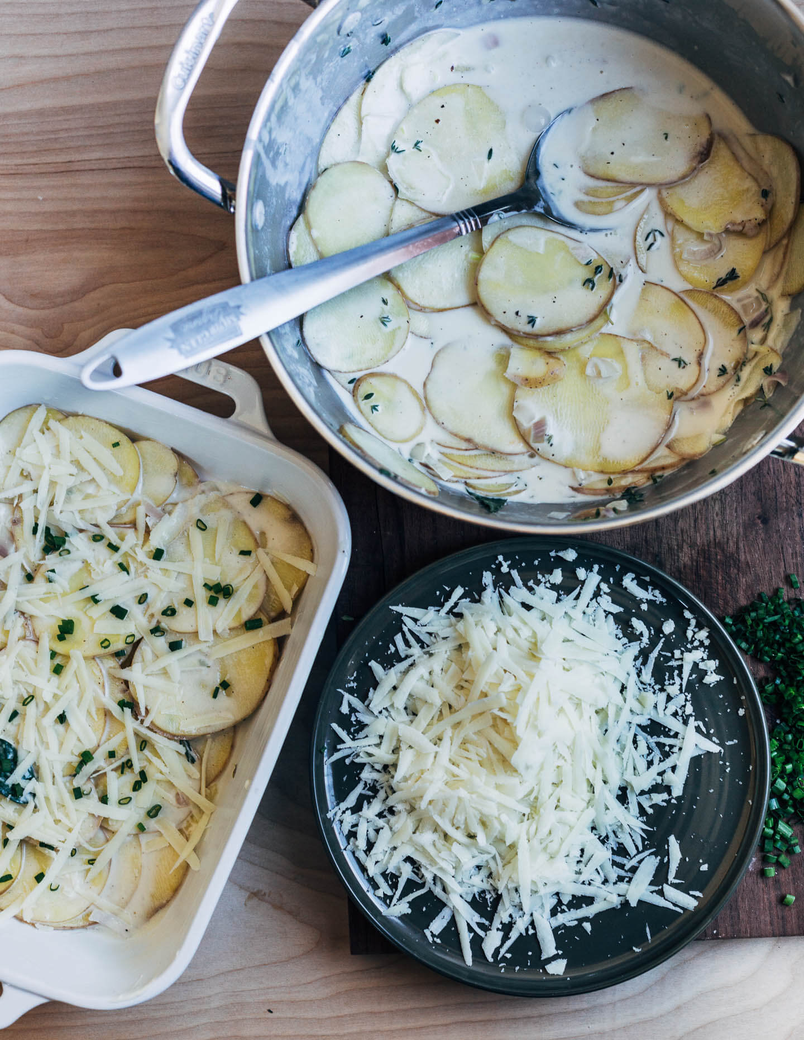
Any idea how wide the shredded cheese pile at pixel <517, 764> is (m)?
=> 0.191 m
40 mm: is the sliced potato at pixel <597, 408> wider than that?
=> yep
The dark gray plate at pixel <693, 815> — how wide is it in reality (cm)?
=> I'd estimate 22.1 cm.
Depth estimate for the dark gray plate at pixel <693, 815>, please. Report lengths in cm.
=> The camera is 61.8 cm from the dark gray plate at pixel <693, 815>.
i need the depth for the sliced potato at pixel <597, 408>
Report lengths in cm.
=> The sliced potato at pixel <597, 408> sits about 56.9 cm away.
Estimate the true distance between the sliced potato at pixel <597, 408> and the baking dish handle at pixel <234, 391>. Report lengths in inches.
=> Around 6.7 in.
